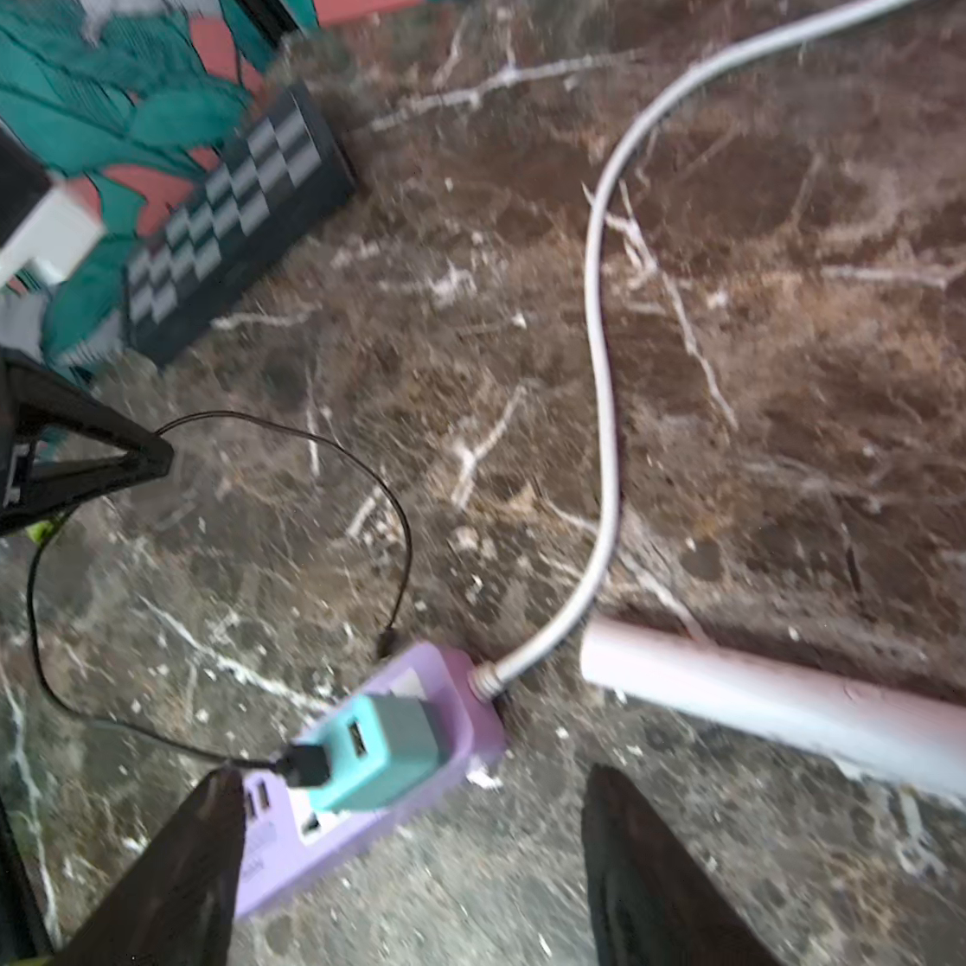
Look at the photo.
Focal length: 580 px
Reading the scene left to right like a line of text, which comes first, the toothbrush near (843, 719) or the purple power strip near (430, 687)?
the purple power strip
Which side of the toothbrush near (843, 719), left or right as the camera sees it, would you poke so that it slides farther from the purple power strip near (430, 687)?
left
